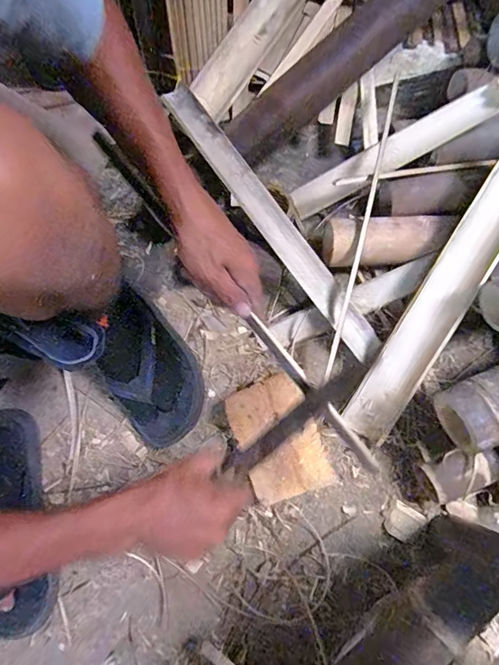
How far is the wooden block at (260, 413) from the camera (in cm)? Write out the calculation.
Opposite edges: (256, 382), (300, 495)
Real span ≈ 17.3 cm
Span in the image = √((300 − 256)² + (495 − 382)²) = 121 px
Focal length ≈ 430 px
Depth = focal length × real span ÷ span in the image = 430 × 17.3 ÷ 121 = 61.5 cm
